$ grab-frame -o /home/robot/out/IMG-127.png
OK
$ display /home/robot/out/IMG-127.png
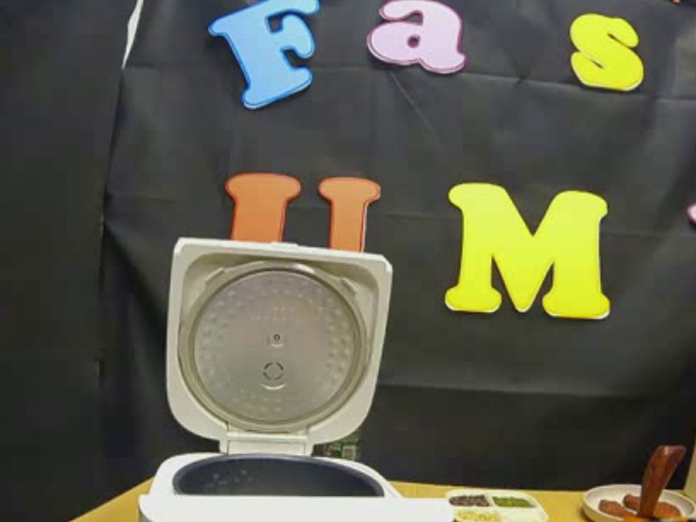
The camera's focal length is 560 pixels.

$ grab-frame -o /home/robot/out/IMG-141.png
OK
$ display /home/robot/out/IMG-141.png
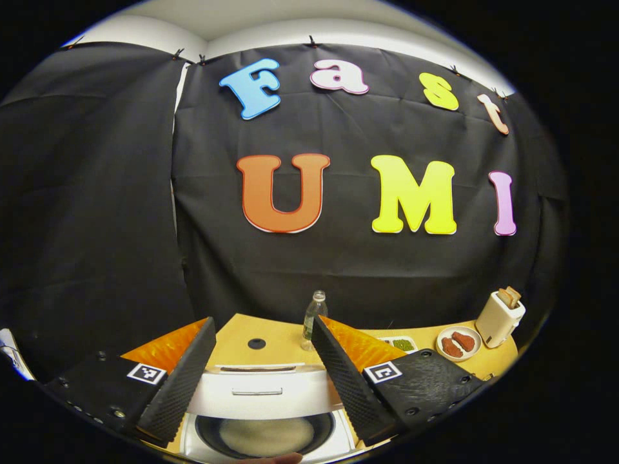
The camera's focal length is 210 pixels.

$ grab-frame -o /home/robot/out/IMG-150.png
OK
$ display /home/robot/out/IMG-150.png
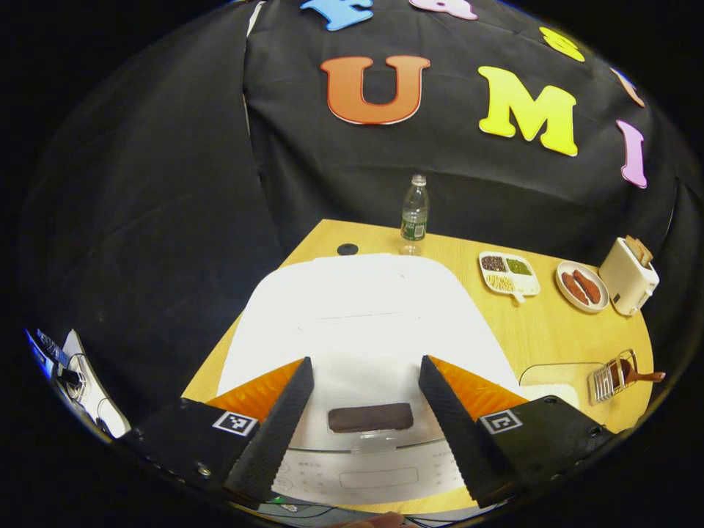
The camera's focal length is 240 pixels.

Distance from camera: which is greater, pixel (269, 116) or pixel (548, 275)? pixel (269, 116)
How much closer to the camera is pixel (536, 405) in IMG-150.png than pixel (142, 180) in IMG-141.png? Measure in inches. 18.3 inches
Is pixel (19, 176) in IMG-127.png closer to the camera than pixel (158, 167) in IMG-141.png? no
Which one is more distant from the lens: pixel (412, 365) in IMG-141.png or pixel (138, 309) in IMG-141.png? pixel (138, 309) in IMG-141.png
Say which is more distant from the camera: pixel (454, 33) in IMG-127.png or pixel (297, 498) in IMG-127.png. pixel (454, 33) in IMG-127.png
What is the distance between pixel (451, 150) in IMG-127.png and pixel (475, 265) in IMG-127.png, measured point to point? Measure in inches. approximately 11.2 inches
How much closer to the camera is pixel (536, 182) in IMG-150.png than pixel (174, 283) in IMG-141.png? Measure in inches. 7.0 inches
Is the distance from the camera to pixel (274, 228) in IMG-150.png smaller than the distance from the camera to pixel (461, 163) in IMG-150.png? no
